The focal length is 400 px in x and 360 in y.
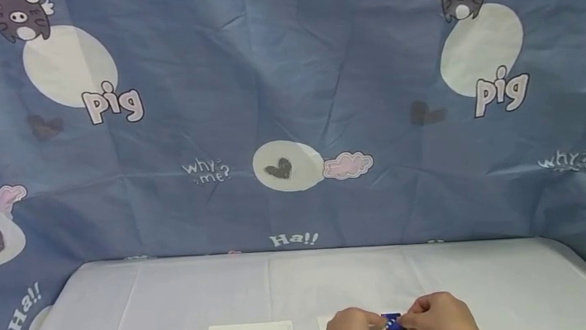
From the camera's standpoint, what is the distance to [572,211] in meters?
0.76

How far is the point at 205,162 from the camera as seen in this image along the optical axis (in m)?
0.68

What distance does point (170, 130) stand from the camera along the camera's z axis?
640mm

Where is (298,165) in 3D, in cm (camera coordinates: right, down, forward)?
(0.8, 0.1, 68.5)

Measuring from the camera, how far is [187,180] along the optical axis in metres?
0.71

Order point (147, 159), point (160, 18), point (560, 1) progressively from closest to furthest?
point (160, 18) < point (560, 1) < point (147, 159)

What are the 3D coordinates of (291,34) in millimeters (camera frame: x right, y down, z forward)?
(-3, -205, 559)

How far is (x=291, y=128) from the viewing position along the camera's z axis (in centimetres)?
64.4

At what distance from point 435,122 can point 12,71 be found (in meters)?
0.64

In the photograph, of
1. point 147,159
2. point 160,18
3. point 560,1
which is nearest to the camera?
point 160,18

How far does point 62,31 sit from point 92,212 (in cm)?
36.2

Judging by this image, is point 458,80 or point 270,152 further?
point 270,152

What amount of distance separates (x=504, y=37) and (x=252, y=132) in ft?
1.29

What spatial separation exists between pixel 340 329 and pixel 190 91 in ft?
1.47

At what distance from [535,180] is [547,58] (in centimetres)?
23.9

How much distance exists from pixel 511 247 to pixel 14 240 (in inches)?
35.58

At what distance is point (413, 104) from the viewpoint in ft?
2.00

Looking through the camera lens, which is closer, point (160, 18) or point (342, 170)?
point (160, 18)

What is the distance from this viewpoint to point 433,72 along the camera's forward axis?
573 millimetres

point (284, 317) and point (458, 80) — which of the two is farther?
point (284, 317)

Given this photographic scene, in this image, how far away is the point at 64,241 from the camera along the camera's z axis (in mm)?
719

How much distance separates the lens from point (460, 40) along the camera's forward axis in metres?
0.57

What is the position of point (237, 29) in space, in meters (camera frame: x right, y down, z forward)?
(-0.076, -0.207, 0.533)
